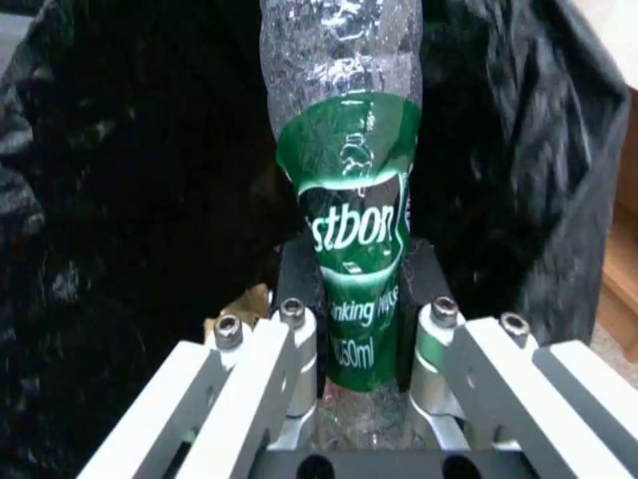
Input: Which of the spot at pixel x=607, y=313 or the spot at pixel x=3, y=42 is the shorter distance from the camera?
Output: the spot at pixel x=3, y=42
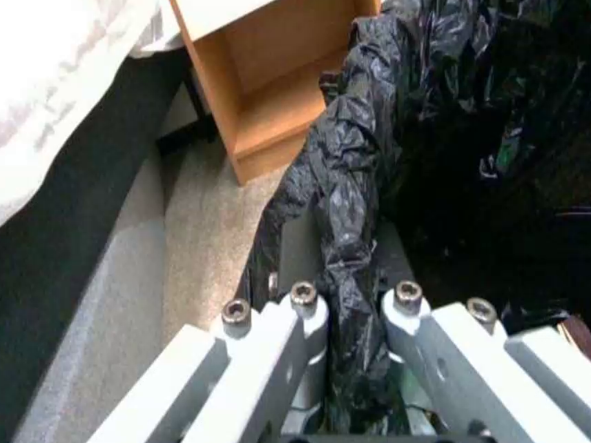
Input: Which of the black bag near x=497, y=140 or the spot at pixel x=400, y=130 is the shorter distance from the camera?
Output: the spot at pixel x=400, y=130
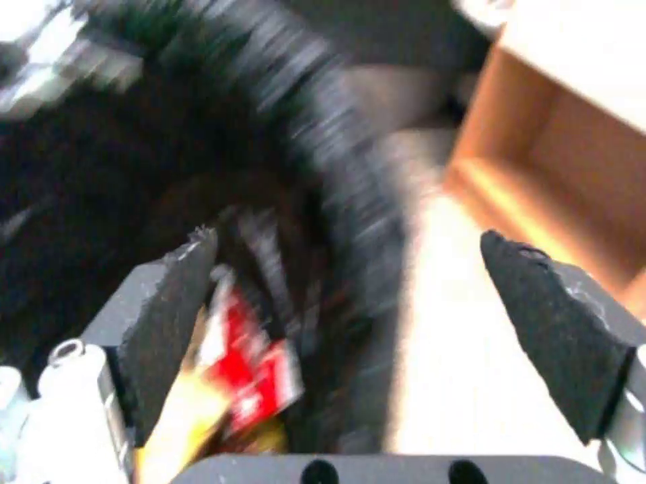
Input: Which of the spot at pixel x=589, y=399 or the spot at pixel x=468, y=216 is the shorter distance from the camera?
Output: the spot at pixel x=589, y=399
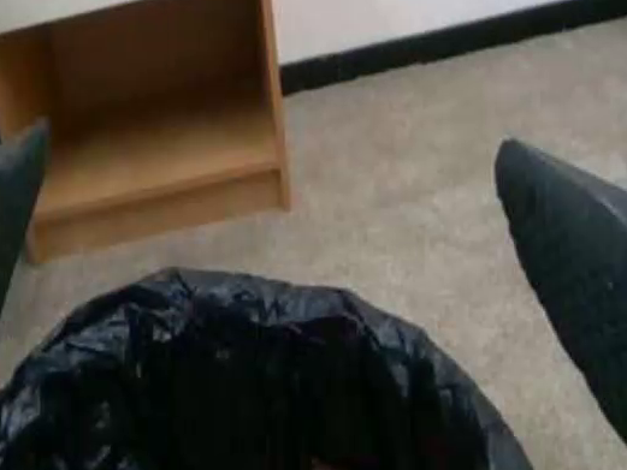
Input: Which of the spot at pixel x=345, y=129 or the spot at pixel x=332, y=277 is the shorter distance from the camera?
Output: the spot at pixel x=332, y=277
